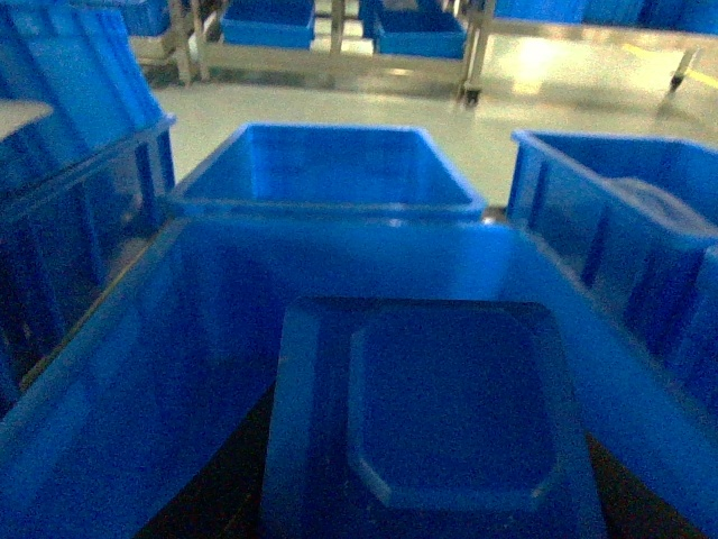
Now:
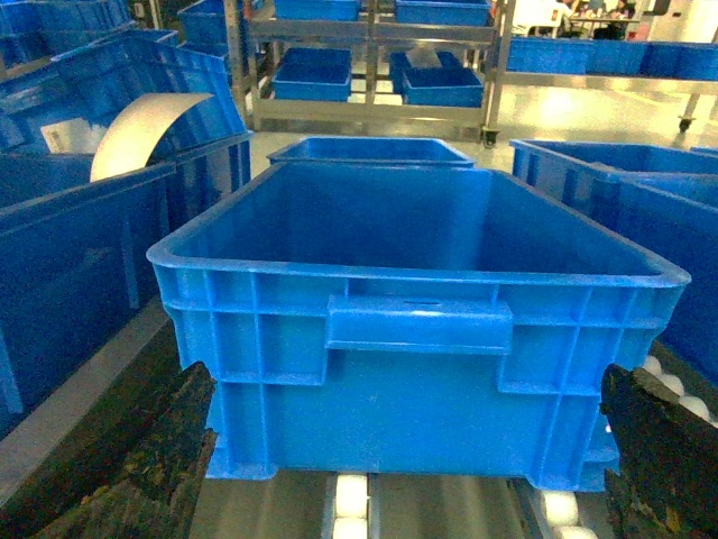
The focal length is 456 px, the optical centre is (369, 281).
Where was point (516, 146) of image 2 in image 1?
[521, 143]
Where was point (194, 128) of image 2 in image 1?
[53, 141]
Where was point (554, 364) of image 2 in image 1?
out of view
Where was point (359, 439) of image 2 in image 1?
out of view
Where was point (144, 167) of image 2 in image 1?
out of view
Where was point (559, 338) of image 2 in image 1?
out of view
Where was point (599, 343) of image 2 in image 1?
out of view
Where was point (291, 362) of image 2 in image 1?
out of view
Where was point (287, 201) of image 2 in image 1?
[197, 274]
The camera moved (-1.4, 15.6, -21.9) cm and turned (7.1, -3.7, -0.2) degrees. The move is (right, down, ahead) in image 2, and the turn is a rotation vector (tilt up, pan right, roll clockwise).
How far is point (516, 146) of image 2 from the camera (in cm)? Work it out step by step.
Same point in image 1: (521, 143)
Lens distortion: small
Corrected for the turn = (521, 143) rotated by (-7.1, 3.7, 0.2) degrees = (550, 201)
Parallax in y = 201 − 146 = 55 px
Pixels from centre = 201 − 281 = -80 px
Depth = (focal length × move down − pixels from centre × move ahead) ÷ parallax = (456 × 15.6 − (-80) × (-21.9)) ÷ 55 = (7113.6 − 1752) ÷ 55 = 5361.6 ÷ 55 = 97.5 cm
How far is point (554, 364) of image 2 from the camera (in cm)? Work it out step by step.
Same point in image 1: out of view, so can't triangulate
Estimated depth ≈ 27.3 cm
